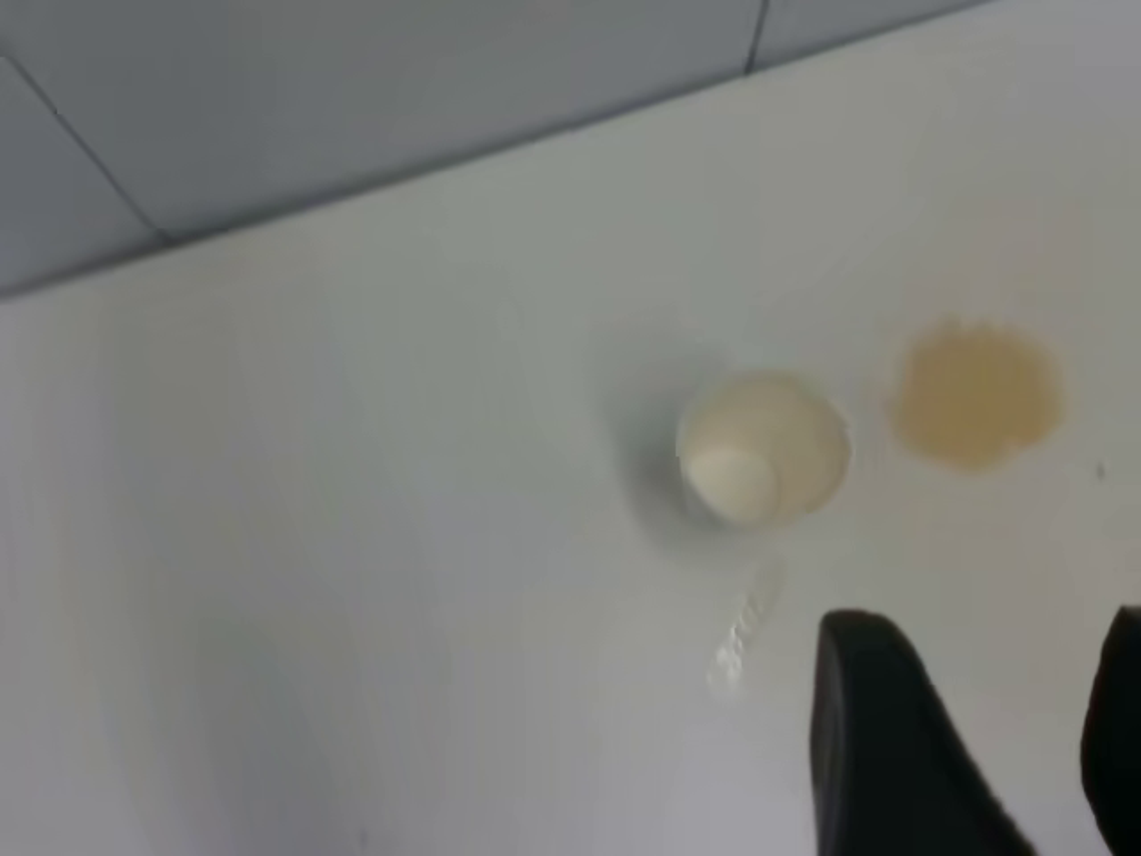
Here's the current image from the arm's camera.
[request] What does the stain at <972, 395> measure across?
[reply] 99 mm
